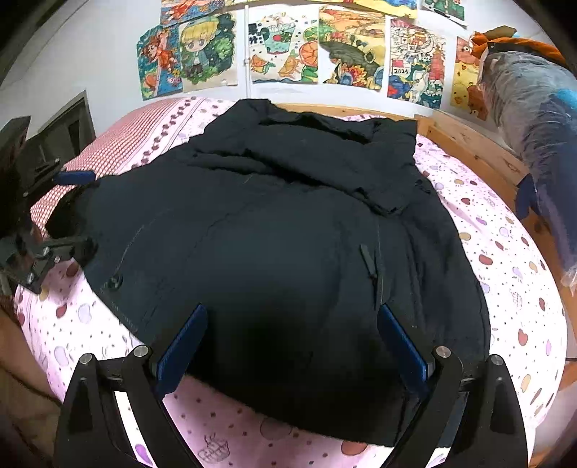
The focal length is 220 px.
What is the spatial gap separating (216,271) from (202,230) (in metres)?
0.04

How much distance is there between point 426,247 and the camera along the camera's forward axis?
0.635 ft

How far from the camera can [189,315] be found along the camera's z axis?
0.310 ft

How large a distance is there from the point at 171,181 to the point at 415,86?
944 millimetres

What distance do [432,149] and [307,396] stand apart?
55.2 cm

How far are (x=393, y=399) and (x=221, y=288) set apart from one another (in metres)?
0.12

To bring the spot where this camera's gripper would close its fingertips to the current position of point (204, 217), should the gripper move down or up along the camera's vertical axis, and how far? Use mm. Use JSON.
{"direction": "up", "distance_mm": 59}

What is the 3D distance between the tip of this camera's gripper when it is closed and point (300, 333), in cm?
1.7

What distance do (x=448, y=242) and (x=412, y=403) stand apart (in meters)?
0.16

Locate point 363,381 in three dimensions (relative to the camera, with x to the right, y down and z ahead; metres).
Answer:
(0.041, 0.079, 0.105)

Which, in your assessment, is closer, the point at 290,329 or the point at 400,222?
the point at 290,329

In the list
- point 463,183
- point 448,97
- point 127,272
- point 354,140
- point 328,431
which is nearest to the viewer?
point 328,431

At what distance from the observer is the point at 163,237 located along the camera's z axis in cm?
16.0

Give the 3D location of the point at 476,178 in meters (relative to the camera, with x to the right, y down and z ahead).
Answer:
(0.369, -0.130, 0.315)

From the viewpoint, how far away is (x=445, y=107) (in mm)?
654

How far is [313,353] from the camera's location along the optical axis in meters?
0.12

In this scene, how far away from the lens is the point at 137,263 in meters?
0.14

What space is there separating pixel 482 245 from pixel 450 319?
152 millimetres

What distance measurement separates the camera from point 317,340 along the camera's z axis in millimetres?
124

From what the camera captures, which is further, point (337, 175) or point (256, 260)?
point (337, 175)

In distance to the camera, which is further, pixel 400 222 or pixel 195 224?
pixel 400 222

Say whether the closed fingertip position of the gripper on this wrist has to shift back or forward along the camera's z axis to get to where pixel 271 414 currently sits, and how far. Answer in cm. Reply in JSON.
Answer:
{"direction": "back", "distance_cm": 2.9}

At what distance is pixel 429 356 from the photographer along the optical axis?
0.213 ft

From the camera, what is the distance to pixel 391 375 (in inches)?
4.14

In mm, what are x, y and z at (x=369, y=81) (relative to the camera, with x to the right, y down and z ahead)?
(305, -629, 660)

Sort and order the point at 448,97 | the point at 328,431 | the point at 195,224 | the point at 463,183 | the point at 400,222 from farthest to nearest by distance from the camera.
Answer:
the point at 448,97 → the point at 463,183 → the point at 400,222 → the point at 195,224 → the point at 328,431

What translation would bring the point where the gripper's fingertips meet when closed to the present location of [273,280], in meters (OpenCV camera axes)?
(-0.012, -0.013, 0.010)
